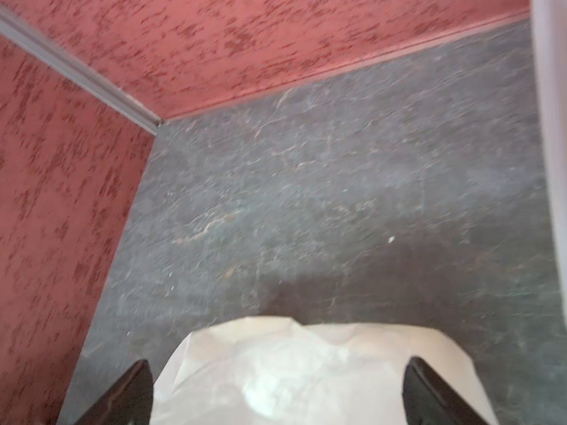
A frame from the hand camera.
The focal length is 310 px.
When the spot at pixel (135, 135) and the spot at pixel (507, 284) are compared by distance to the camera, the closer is the spot at pixel (507, 284).
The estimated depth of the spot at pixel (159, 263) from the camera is 65.1 cm.
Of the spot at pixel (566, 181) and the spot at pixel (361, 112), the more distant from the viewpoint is the spot at pixel (361, 112).
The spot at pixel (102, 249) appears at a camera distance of 79.4 cm.
